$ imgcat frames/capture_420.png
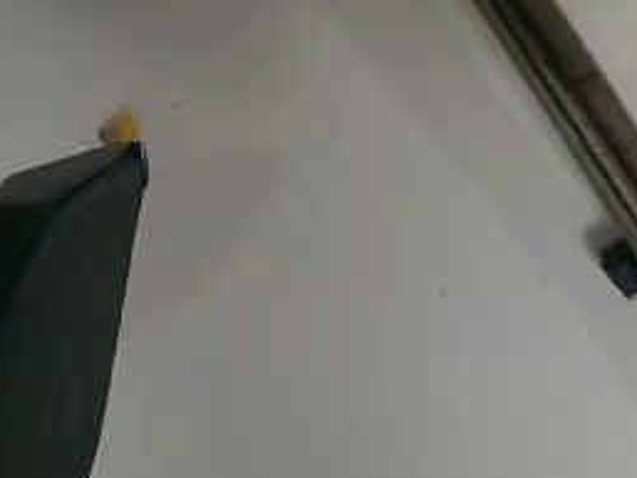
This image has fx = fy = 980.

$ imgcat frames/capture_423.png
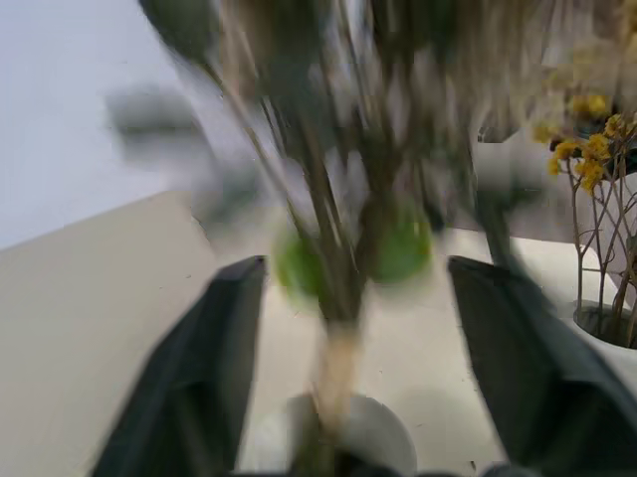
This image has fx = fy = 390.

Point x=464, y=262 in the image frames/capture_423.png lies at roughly four inches from the camera.
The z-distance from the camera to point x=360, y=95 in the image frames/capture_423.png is four inches.
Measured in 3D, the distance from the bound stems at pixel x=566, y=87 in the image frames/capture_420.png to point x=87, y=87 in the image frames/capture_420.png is three inches.
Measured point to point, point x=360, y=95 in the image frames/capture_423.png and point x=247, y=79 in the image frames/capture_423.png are one inch apart.
